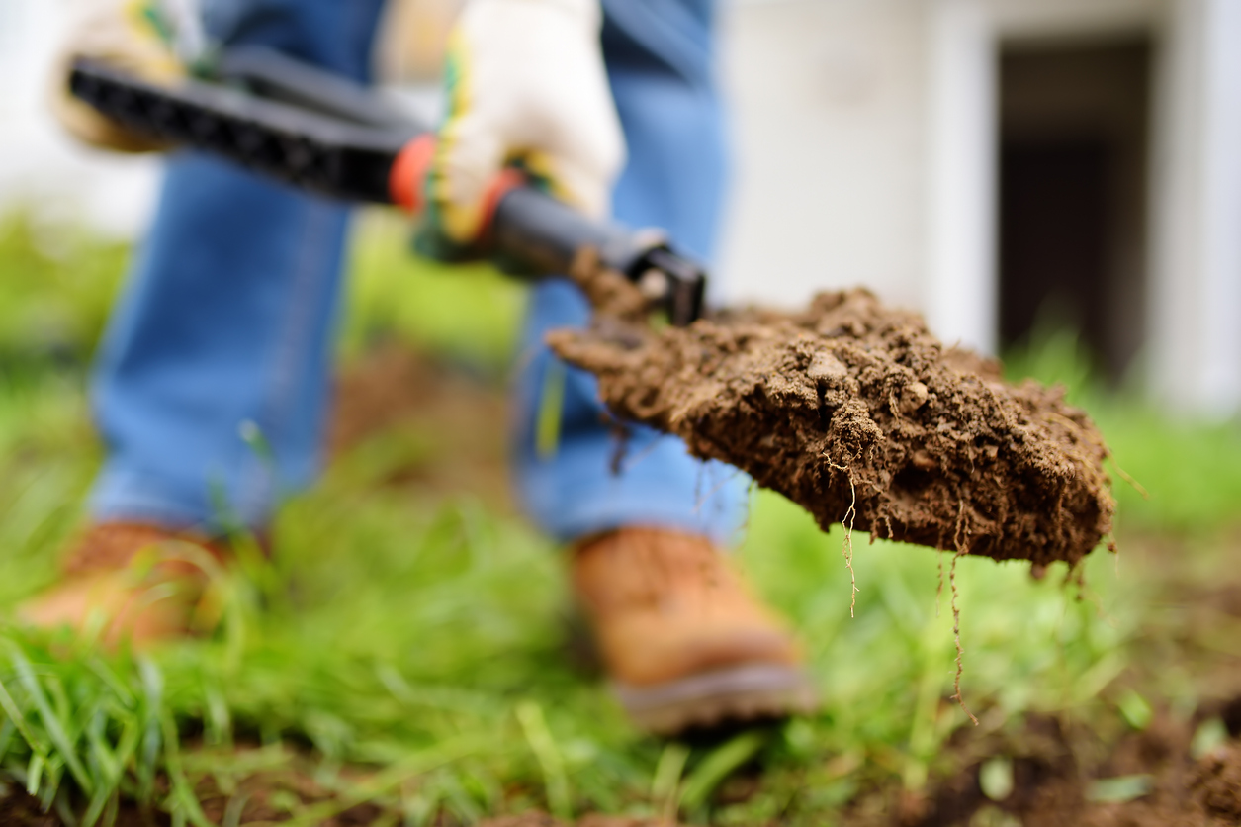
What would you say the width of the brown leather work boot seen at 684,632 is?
11.4 centimetres
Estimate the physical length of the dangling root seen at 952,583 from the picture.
10.1 centimetres
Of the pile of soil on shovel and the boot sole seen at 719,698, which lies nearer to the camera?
the pile of soil on shovel
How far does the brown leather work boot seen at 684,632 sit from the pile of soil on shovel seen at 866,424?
29.8 centimetres
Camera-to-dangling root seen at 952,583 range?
56.2 centimetres
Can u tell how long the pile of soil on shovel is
26.6 centimetres
